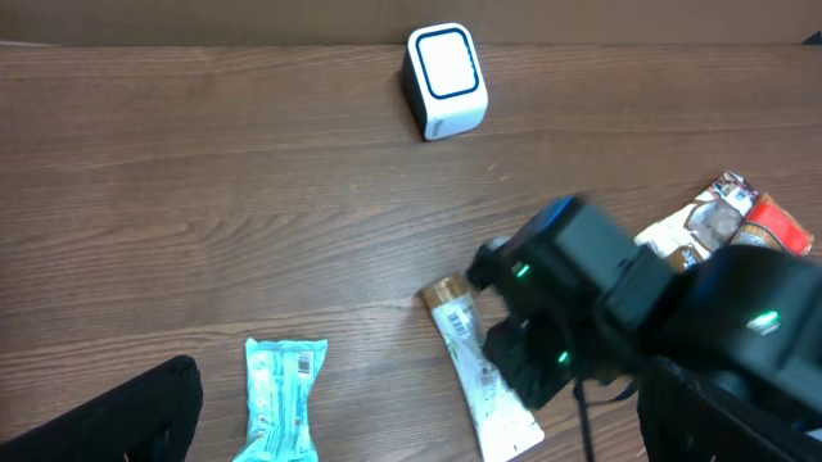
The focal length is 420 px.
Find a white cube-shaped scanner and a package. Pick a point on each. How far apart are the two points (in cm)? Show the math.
White cube-shaped scanner: pixel (443, 84), depth ~ 52.9 cm
Package: pixel (284, 363), depth ~ 43.9 cm
Difference in the image plane ~ 37.1 cm
Depth difference = 52.9 - 43.9 = 9.0 cm
Total distance = sqrt(difference in the image plane**2 + depth difference**2) = sqrt(37.1**2 + 9.0**2) = 38.2 cm
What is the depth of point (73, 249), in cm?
46.1
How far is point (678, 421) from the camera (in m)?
0.076
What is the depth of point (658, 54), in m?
0.712
